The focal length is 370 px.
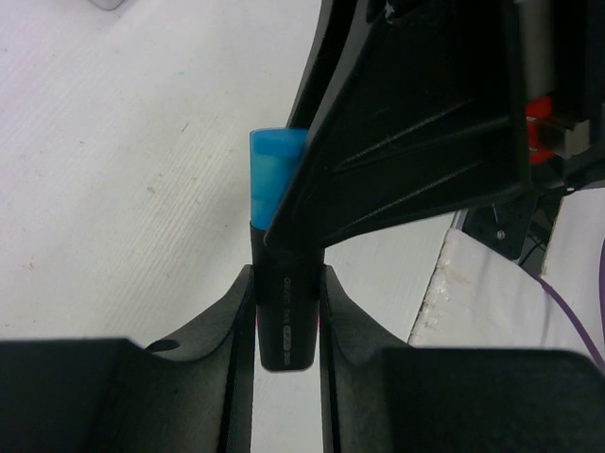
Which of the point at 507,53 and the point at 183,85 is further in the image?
the point at 183,85

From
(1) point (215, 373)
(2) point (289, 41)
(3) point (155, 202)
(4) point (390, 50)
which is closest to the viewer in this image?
(1) point (215, 373)

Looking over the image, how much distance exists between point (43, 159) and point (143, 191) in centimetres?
7.7

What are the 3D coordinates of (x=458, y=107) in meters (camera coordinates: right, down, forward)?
(0.041, -0.033, 0.099)

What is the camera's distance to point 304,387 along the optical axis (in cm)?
31.1

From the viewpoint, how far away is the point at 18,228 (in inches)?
10.65

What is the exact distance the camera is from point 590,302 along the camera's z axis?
420mm

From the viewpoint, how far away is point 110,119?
304mm

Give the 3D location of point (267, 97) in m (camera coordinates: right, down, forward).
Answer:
(-0.038, -0.125, 0.350)

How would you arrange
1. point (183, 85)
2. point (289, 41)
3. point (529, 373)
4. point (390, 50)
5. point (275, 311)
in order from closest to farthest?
point (529, 373)
point (390, 50)
point (275, 311)
point (183, 85)
point (289, 41)

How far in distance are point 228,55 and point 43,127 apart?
168mm

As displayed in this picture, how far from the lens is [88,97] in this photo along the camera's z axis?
30.2cm

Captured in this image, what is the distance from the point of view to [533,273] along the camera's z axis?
1.326 feet

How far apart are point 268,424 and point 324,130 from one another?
274 millimetres

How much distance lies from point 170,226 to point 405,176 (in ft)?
0.788

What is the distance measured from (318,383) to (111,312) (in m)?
0.177

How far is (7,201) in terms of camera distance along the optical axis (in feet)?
0.891

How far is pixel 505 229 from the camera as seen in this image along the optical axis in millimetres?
394

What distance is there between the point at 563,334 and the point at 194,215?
0.407 metres

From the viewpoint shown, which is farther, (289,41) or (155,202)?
(289,41)

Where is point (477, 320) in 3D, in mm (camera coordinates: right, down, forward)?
(170, 92, 368)

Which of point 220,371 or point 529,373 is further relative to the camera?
point 220,371

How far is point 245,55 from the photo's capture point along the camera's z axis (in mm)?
351
